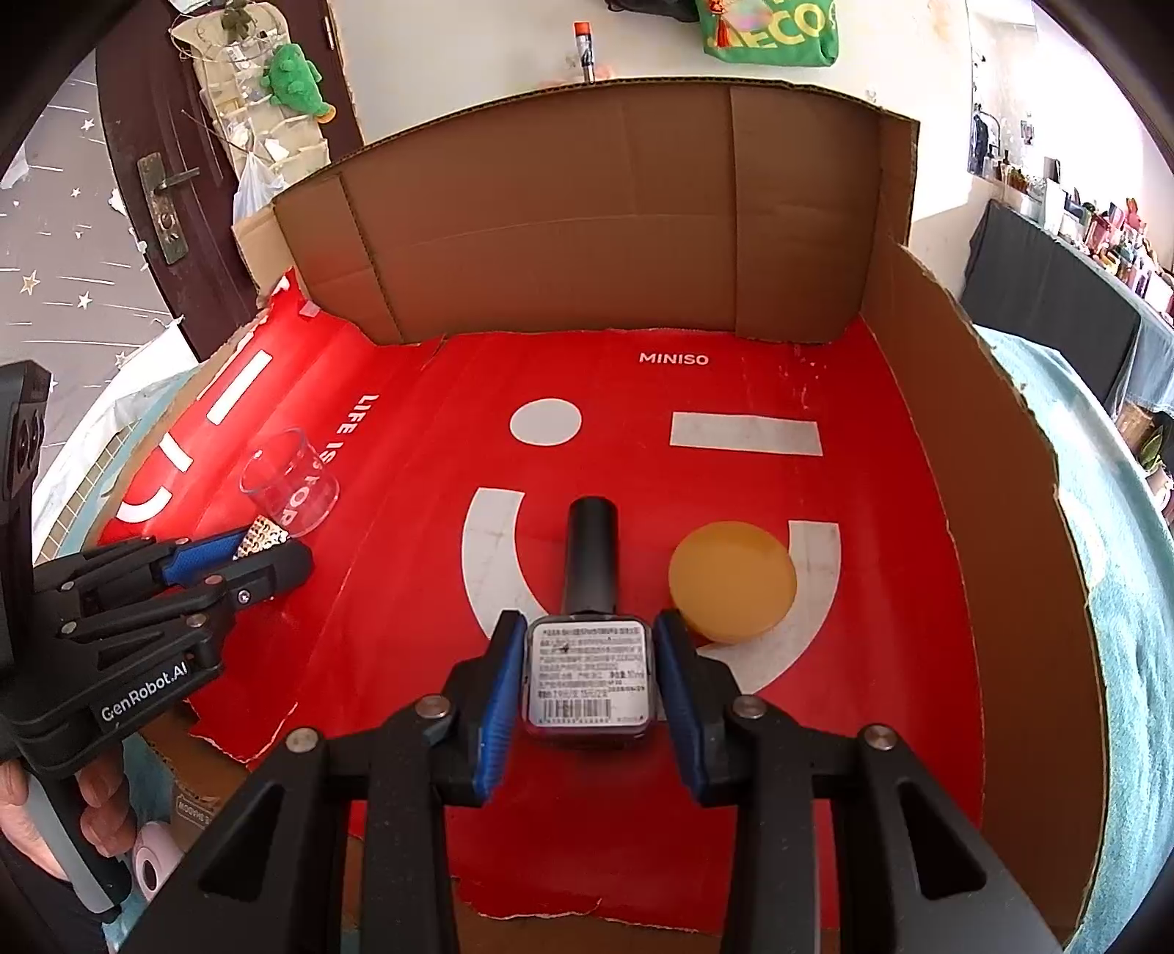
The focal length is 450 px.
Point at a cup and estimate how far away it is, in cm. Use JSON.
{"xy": [289, 488], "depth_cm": 16.7}
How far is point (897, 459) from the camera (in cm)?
13.9
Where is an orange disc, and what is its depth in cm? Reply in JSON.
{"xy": [733, 580], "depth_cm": 12.2}
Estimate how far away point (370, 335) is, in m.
0.270
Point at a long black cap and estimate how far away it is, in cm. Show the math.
Pixel: (591, 551)
Edge pixels: (566, 554), (617, 557)
Span in pixels = sqrt((617 - 566)**2 + (557 - 554)**2) = 51 px
Real span ~ 1.6 cm
Depth = focal length * real span / span in pixels = 450 * 1.6 / 51 = 14.1 cm
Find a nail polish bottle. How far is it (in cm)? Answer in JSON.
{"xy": [587, 671], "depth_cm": 10.7}
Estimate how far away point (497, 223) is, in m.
0.197
